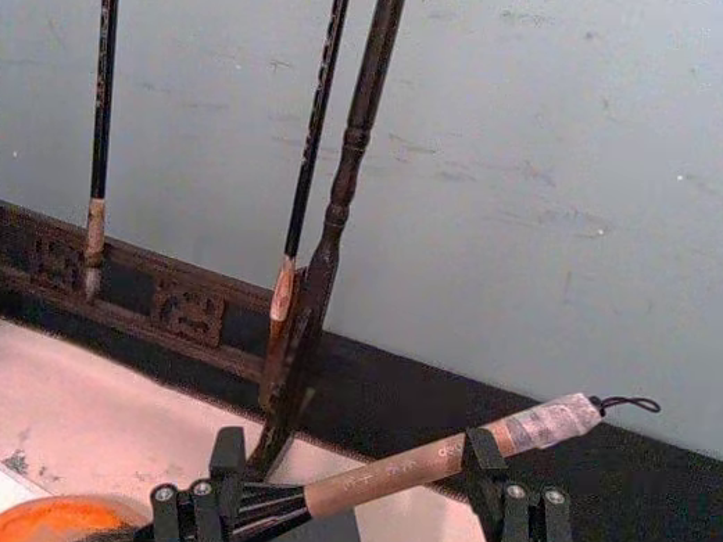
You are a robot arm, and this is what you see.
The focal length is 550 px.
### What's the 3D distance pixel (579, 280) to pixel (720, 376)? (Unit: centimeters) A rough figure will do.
13 centimetres.

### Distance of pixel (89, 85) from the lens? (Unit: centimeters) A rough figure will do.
50 centimetres.

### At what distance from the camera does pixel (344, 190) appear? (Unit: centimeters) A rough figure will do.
28 centimetres.

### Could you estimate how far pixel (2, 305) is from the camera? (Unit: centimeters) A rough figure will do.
41 centimetres.

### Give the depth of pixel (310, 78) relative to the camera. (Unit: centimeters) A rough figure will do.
45 centimetres.

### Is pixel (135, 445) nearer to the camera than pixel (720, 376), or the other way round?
Pixel (135, 445).

